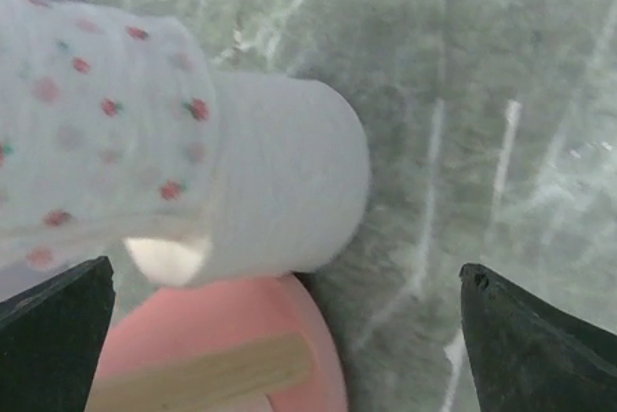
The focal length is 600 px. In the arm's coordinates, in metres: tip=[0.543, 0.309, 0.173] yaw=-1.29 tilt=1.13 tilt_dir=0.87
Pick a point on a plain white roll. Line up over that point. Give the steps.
Plain white roll: at (275, 226)
Where the gripper would land: (571, 235)
Offset right in the image ~ -0.119 m
Offset up in the image ~ 0.001 m
Image right, in the arm's axes = (cos(yaw), sin(yaw)) = (cos(-1.29), sin(-1.29)) = (0.277, -0.961)
Image up, in the arm's axes = (-sin(yaw), cos(yaw)) = (0.961, 0.277)
Move = offset right * image right + offset up * image up = -0.119 * (0.277, -0.961) + 0.001 * (0.961, 0.277) = (-0.032, 0.115) m
Target = tip + move = (0.543, 0.309) + (-0.032, 0.115) = (0.511, 0.424) m
Distance to move = sqrt((-0.032)**2 + 0.115**2) = 0.119 m
Lined up before moving (within 0.02 m)? 0.119 >= 0.02, so no
